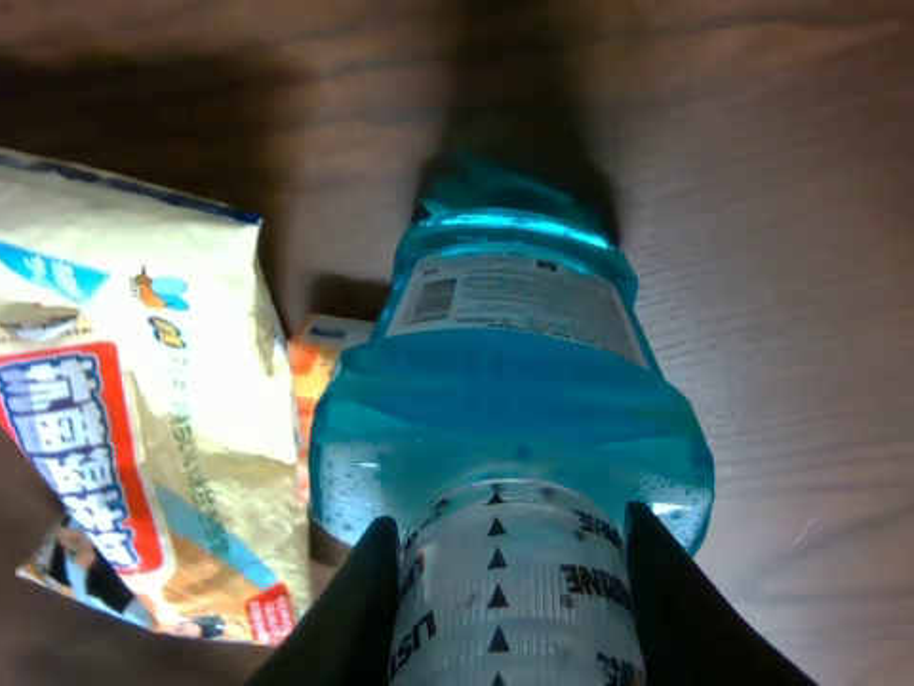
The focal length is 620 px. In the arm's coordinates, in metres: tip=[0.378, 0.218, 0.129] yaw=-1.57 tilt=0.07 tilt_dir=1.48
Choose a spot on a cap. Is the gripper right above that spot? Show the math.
Cap: pixel (513, 570)
Going straight down, the gripper lands at: (528, 275)
Gap right in the picture ≈ 0.003 m
Gap up in the picture ≈ 0.015 m (measured parallel to the ground, though from here the point appears below the landing spot)
Picture right, in the arm's axes = (cos(yaw), sin(yaw)) = (cos(-1.57), sin(-1.57)) = (0.001, -1.000)
Picture up, in the arm's axes = (-sin(yaw), cos(yaw)) = (1.000, 0.001)
Move = gap right × picture right + gap up × picture up = 0.003 × (0.001, -1.000) + 0.015 × (1.000, 0.001) = (0.015, -0.003) m
New position = tip + move = (0.378, 0.218) + (0.015, -0.003) = (0.393, 0.215) m
Length of the move = √(0.015² + (-0.003)²) = 0.015 m
Lined up (within 0.02 m)? 0.015 < 0.02, so yes
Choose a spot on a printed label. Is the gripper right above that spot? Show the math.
Printed label: pixel (503, 296)
Going straight down, the gripper lands at: (528, 275)
Gap right in the picture ≈ -0.003 m
Gap up in the picture ≈ 0.023 m (measured parallel to the ground, though from here the point appears below the landing spot)
Picture right, in the arm's axes = (cos(yaw), sin(yaw)) = (cos(-1.57), sin(-1.57)) = (0.001, -1.000)
Picture up, in the arm's axes = (-sin(yaw), cos(yaw)) = (1.000, 0.001)
Move = gap right × picture right + gap up × picture up = -0.003 × (0.001, -1.000) + 0.023 × (1.000, 0.001) = (0.023, 0.003) m
New position = tip + move = (0.378, 0.218) + (0.023, 0.003) = (0.401, 0.221) m
Length of the move = √(0.023² + 0.003²) = 0.023 m
Lined up (within 0.02 m)? 0.023 ≥ 0.02, so no
